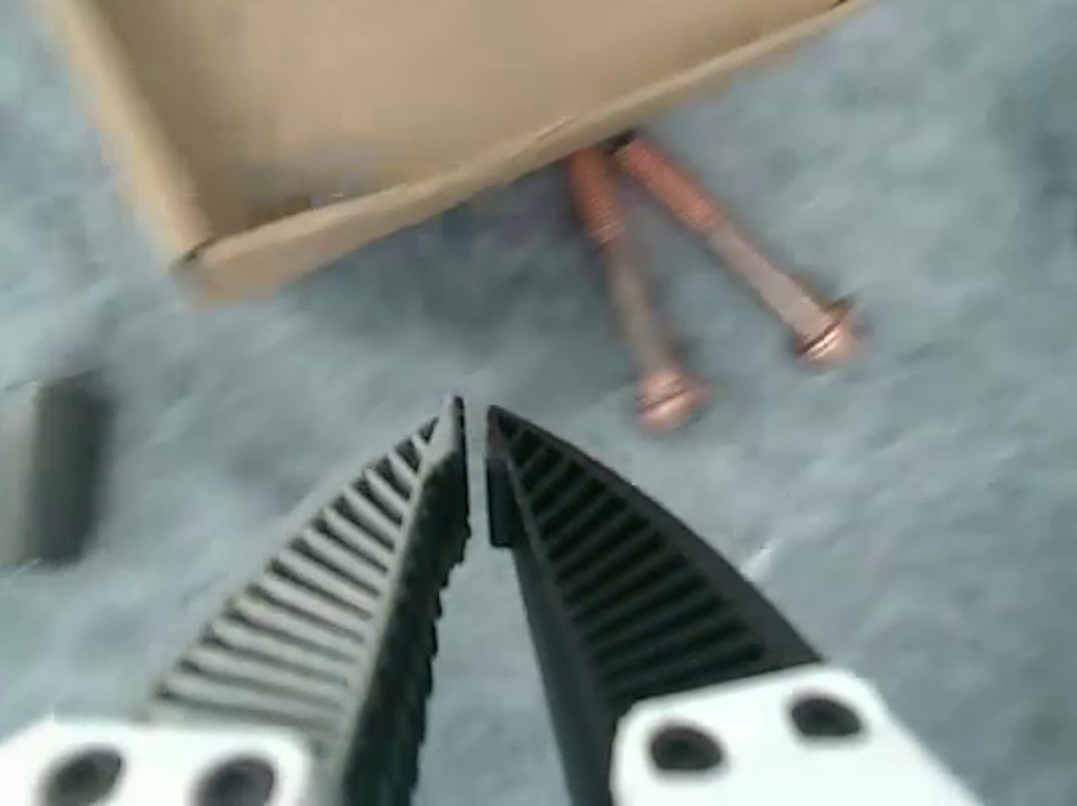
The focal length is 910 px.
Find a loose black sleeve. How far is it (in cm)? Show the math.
Location: (49, 468)
Opposite edges: (35, 564), (69, 374)
Apparent span = sqrt((69 - 35)**2 + (564 - 374)**2) = 193 px
Actual span ~ 3.5 cm
Depth = focal length * actual span / apparent span = 910 * 3.5 / 193 = 16.5 cm
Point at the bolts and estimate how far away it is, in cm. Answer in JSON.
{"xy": [626, 307], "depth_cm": 20.4}
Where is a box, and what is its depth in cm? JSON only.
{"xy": [370, 47], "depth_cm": 19.8}
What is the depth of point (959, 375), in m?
0.224
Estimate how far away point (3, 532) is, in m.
0.165
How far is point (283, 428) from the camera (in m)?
0.188
